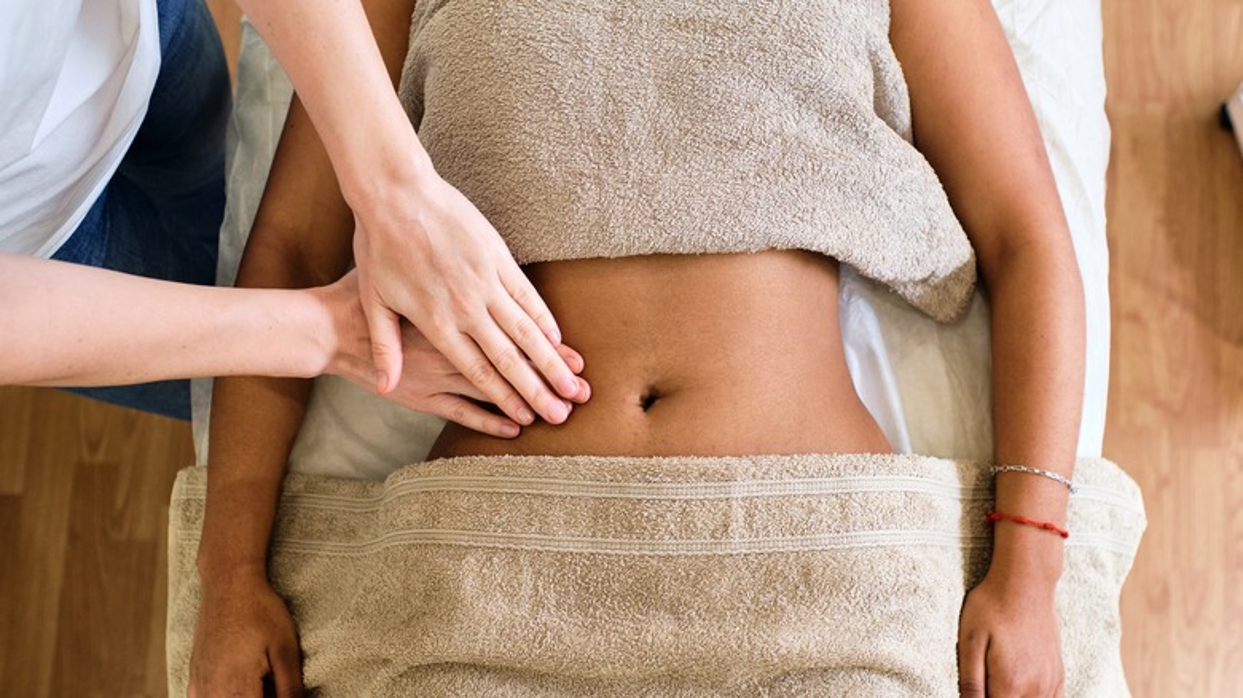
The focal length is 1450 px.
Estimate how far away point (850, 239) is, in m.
1.02
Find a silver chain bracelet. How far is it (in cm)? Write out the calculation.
Position in the image: (1036, 472)
Edges: (993, 466), (1078, 488)
Apparent size = √((1078 - 993)² + (488 - 466)²) = 88 px
Physical size ≈ 6.2 cm
Depth = focal length × physical size / apparent size = 1450 × 6.2 / 88 = 102.2 cm
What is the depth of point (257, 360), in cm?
97.6
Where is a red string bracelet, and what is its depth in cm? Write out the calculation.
Position in the image: (1027, 523)
Edges: (987, 513), (1070, 533)
Apparent size = √((1070 - 987)² + (533 - 513)²) = 85 px
Physical size ≈ 6.1 cm
Depth = focal length × physical size / apparent size = 1450 × 6.1 / 85 = 104.1 cm
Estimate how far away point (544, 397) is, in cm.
99.8
